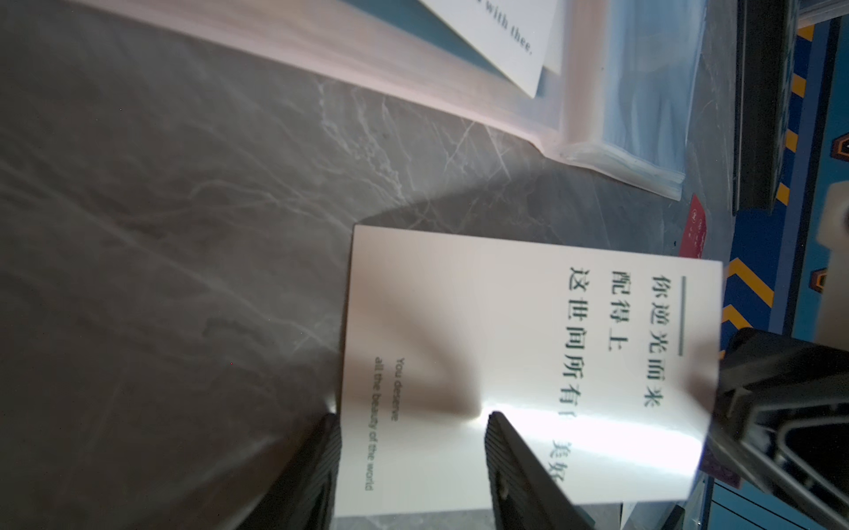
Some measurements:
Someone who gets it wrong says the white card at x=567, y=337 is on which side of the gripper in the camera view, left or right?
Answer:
left
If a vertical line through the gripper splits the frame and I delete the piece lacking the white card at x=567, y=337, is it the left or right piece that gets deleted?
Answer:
left
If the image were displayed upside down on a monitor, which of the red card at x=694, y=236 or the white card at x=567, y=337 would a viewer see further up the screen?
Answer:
the white card
